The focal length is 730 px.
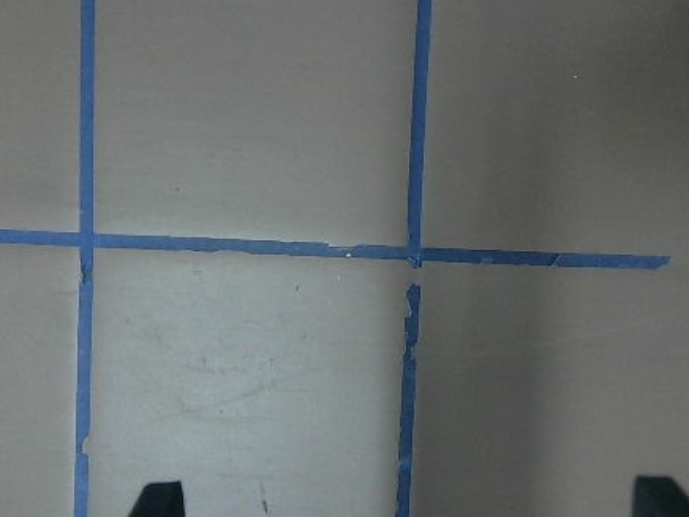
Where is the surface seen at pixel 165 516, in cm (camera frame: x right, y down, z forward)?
(-3.2, 4.6, 13.4)

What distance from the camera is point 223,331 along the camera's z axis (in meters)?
0.541

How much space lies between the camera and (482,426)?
546 millimetres

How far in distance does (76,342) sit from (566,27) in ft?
1.382

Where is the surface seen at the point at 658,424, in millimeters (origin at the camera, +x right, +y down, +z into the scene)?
(231, 122, 545)

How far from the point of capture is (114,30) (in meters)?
0.518

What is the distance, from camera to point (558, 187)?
527 millimetres

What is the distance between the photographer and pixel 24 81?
1.715 feet

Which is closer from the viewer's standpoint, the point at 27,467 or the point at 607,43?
the point at 607,43

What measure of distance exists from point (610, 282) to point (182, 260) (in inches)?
12.29

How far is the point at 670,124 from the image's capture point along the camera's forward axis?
0.521 metres

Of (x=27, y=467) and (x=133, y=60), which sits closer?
(x=133, y=60)

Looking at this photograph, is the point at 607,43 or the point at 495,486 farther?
the point at 495,486

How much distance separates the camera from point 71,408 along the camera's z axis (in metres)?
0.549

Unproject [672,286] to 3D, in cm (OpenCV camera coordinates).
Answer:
(23.8, 2.1, 53.4)

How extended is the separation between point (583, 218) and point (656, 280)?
0.230 ft

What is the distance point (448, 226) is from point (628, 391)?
0.180m

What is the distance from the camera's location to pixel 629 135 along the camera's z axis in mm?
522

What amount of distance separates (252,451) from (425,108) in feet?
0.927

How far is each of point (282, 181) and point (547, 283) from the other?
207 millimetres

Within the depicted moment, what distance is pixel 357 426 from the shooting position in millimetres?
547
